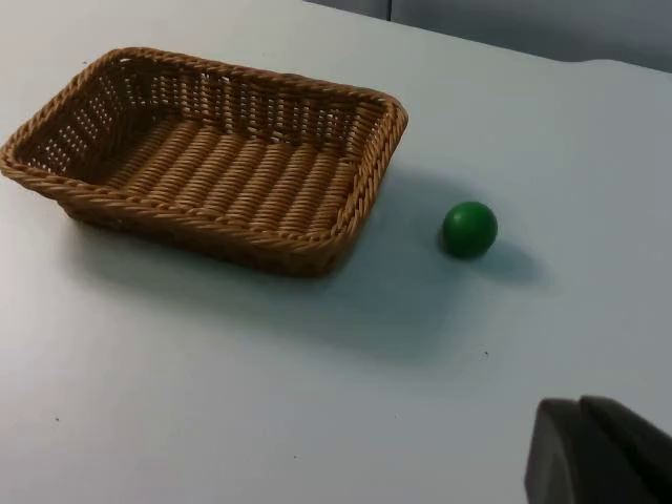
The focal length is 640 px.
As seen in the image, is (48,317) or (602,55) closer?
(48,317)

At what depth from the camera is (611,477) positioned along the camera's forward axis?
9.0 centimetres

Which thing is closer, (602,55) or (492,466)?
(492,466)

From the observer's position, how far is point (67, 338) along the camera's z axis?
18.31 inches

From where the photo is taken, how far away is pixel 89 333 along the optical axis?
0.469 meters

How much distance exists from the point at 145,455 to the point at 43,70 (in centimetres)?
48.1

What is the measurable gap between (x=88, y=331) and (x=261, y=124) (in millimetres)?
249

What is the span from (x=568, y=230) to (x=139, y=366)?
0.361 metres

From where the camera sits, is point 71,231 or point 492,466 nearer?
point 492,466

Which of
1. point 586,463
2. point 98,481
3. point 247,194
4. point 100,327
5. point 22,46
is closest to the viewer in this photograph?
point 586,463

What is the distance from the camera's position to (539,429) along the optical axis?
11.7 centimetres

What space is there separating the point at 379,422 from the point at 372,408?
1.1cm

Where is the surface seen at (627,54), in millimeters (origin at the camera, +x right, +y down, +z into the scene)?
(342, -253, 755)

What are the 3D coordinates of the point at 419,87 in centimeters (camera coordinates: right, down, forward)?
(9.0, -19.5, 68.6)

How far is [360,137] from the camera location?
56.9 cm

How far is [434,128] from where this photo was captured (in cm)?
63.8

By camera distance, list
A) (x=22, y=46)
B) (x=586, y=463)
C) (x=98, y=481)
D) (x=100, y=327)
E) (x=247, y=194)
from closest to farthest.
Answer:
(x=586, y=463)
(x=98, y=481)
(x=100, y=327)
(x=247, y=194)
(x=22, y=46)

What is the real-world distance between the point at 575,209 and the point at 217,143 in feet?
1.085

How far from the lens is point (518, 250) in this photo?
0.526m

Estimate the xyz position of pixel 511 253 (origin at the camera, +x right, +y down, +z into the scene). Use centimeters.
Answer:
(14.5, -1.4, 52.4)

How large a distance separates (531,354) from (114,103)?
0.430 metres

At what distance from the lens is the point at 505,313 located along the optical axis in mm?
482

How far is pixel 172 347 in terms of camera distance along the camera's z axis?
1.512ft
